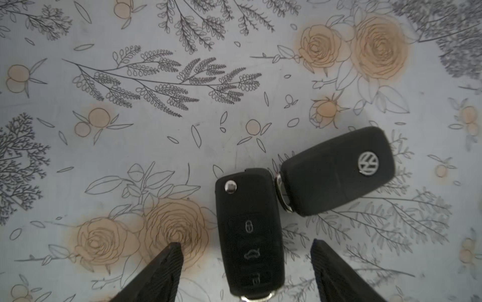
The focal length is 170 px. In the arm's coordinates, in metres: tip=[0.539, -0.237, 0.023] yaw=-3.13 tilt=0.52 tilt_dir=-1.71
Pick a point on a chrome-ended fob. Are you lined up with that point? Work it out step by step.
Chrome-ended fob: at (246, 200)
Going straight down, the gripper lands at: (243, 248)
Error right in the image ≈ 0.001 m
Error up in the image ≈ 0.027 m
Image right, in the arm's axes = (cos(yaw), sin(yaw)) = (cos(-3.13), sin(-3.13)) = (-1.000, -0.012)
Image up, in the arm's axes = (-sin(yaw), cos(yaw)) = (0.012, -1.000)
Move = error right × image right + error up × image up = 0.001 × (-1.000, -0.012) + 0.027 × (0.012, -1.000) = (-0.001, -0.027) m
New position = tip + move = (0.539, -0.237) + (-0.001, -0.027) = (0.538, -0.264) m
Distance to move = √((-0.001)² + (-0.027)²) = 0.027 m
Lined up (within 0.02 m)? 0.027 ≥ 0.02, so no
